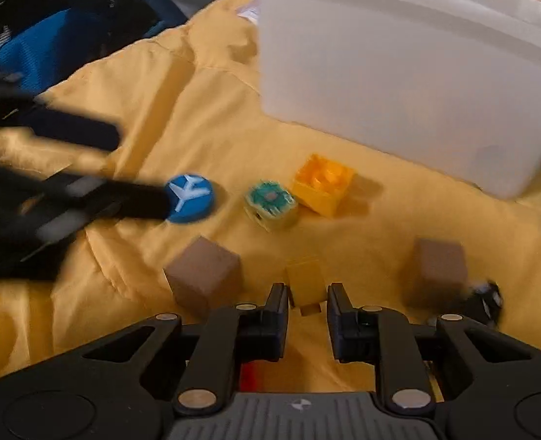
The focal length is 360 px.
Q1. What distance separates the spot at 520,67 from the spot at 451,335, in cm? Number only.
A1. 19.2

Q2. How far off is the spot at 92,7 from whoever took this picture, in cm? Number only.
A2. 62.9

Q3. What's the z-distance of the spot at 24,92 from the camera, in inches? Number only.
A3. 5.1

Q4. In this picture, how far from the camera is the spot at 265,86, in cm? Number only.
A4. 30.1

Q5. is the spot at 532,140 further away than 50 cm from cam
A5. no

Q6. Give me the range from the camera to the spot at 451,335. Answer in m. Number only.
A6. 0.076

